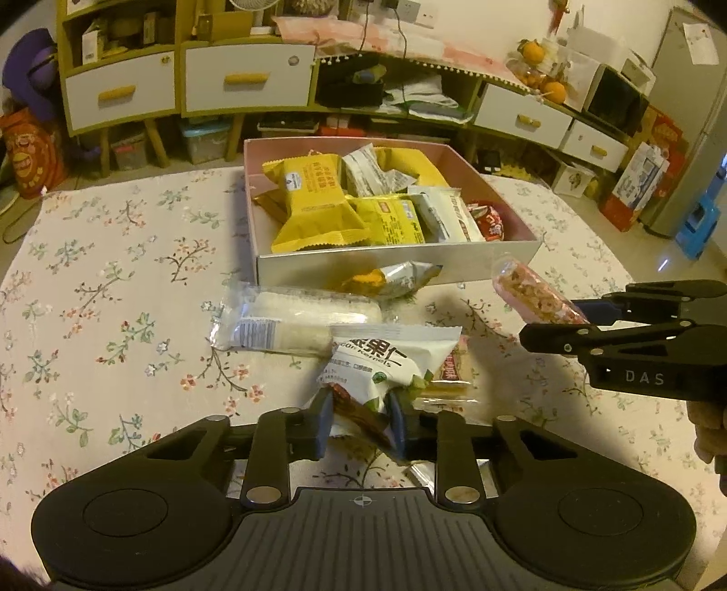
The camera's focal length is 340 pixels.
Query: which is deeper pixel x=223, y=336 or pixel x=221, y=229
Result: Pixel x=221, y=229
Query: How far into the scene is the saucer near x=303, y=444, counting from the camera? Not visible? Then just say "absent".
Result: absent
